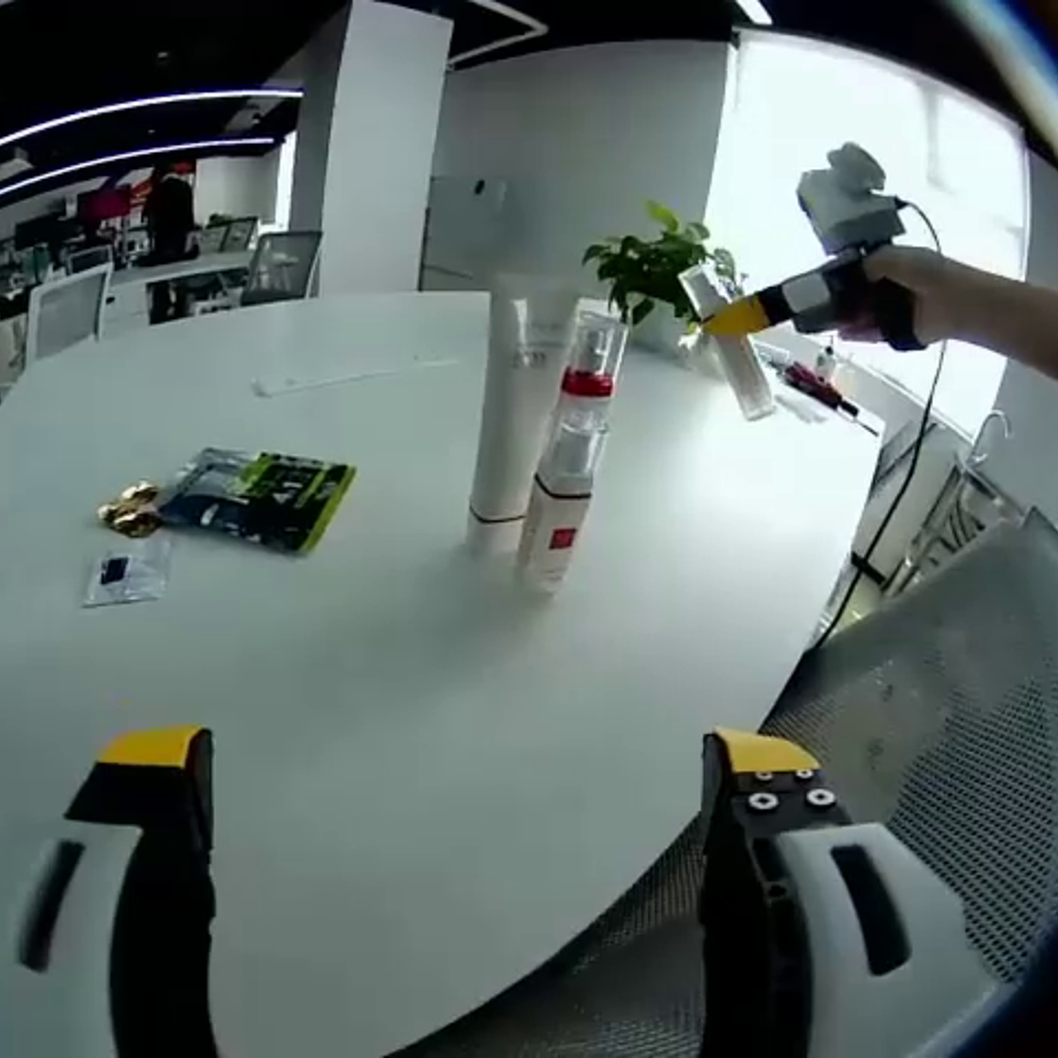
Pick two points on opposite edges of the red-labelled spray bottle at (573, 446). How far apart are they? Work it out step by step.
Actual size: about 3.1 cm
Edges: (547, 440), (603, 453)
Apparent size = sqrt((603 - 547)^2 + (453 - 440)^2) = 57 px
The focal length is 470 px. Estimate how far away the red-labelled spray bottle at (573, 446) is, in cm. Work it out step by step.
Distance = focal length * actual size / apparent size = 470 * 3.1 / 57 = 25.6 cm
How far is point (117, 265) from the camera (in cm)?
268.1
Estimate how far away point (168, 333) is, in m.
0.728
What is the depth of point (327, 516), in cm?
33.5
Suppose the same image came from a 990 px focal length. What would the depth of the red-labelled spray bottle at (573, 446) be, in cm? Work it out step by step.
Distance = focal length * actual size / apparent size = 990 * 3.1 / 57 = 53.8 cm
